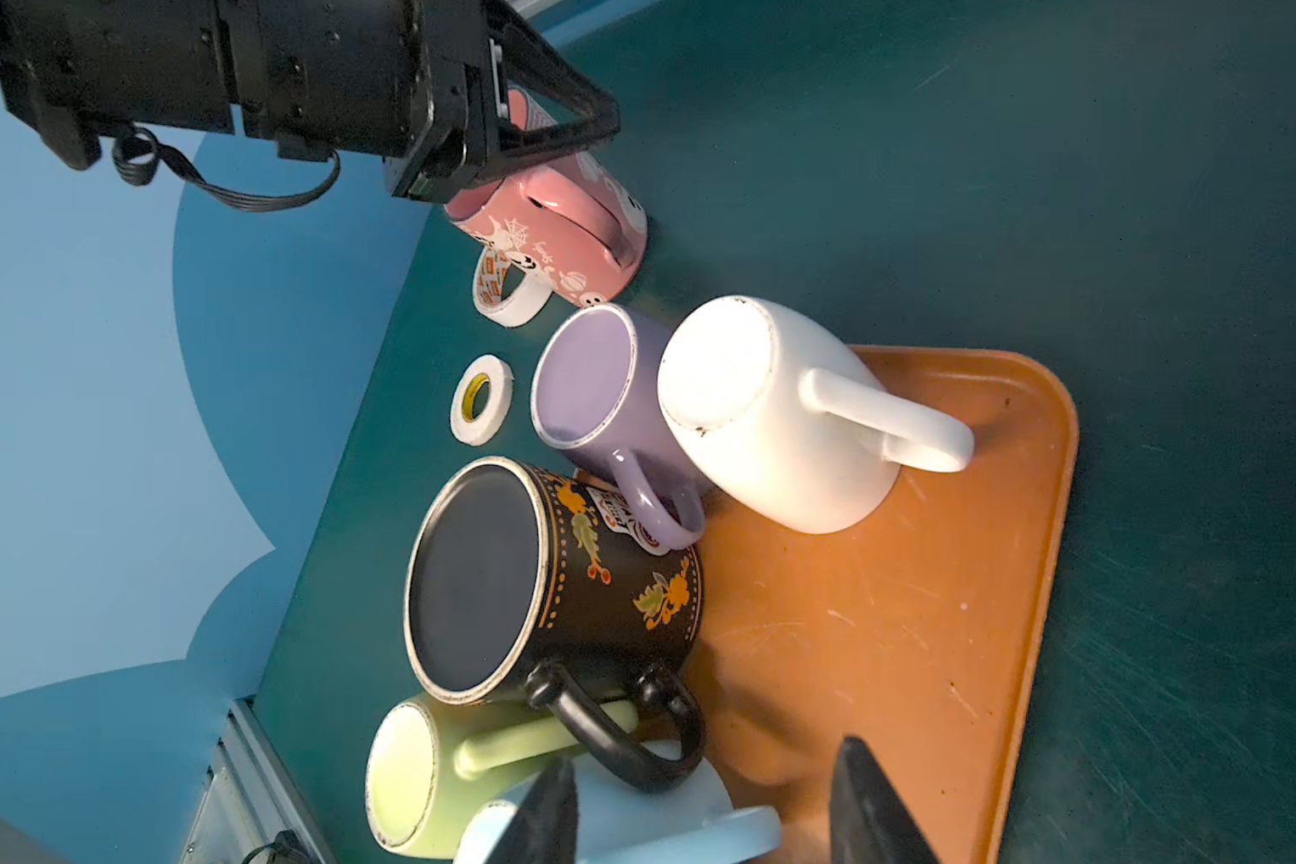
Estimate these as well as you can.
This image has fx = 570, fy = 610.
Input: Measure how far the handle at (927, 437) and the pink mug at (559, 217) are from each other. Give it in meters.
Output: Around 0.266m, point to point.
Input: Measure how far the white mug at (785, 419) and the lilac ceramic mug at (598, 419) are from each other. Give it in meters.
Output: Around 0.100m, point to point.
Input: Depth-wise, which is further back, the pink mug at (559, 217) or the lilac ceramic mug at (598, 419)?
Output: It would be the pink mug.
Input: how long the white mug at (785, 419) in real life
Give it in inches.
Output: It measures roughly 4.5in.
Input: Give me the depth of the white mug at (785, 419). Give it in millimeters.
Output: Close to 205mm.
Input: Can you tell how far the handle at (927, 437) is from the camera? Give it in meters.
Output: That's 0.209m.
